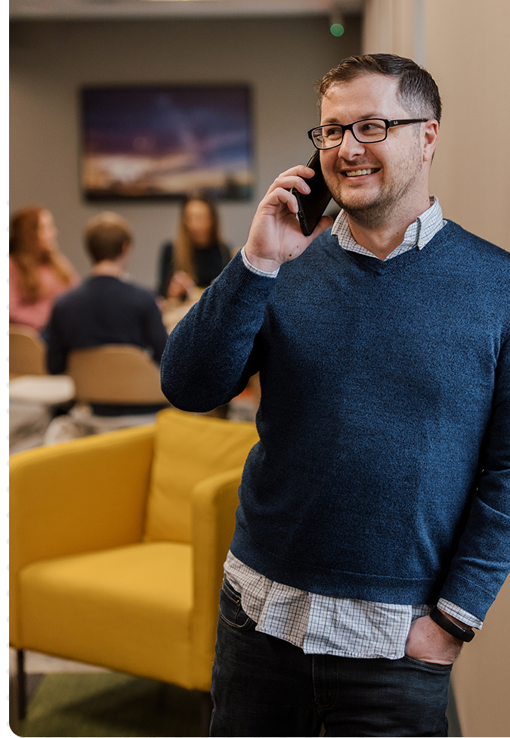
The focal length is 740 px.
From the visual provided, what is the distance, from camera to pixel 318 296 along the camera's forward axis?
108 centimetres

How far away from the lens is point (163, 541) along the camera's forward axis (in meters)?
2.26

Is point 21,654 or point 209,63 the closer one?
point 21,654

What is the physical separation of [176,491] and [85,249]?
4673mm

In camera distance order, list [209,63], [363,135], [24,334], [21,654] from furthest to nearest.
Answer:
[209,63] > [24,334] > [21,654] > [363,135]

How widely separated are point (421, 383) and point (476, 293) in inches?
5.8

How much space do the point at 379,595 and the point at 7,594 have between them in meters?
0.57

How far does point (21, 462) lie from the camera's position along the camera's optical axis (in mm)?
2042

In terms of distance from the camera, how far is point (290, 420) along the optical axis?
1.08 m

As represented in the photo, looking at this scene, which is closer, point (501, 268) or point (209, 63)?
point (501, 268)

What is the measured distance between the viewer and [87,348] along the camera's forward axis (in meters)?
3.19

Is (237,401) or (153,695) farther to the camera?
(237,401)

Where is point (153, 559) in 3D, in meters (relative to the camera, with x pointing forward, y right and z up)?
(2.12, -0.29, -0.55)

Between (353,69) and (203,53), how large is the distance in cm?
577

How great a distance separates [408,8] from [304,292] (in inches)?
29.2

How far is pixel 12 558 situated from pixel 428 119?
1595 millimetres

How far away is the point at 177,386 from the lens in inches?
42.6

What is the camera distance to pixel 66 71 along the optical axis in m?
6.26

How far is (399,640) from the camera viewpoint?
3.40ft

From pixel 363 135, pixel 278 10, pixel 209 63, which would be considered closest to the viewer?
pixel 363 135

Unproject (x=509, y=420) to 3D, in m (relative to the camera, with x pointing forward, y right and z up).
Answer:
(1.01, 0.35, -0.07)

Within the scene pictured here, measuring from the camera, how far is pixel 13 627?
2041 mm

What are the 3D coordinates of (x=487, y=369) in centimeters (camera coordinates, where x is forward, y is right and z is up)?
(101, 32, 0)
